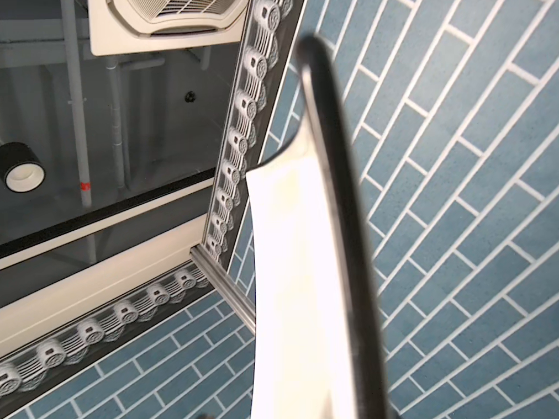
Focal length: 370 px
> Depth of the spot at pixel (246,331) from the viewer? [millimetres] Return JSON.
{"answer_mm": 932}
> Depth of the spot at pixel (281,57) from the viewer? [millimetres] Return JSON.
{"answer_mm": 618}
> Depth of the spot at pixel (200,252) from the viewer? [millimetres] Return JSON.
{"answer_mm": 1014}
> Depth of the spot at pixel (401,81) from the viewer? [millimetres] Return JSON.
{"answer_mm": 501}
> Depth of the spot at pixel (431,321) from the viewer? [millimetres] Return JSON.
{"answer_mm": 592}
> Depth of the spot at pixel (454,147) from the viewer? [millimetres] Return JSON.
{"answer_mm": 480}
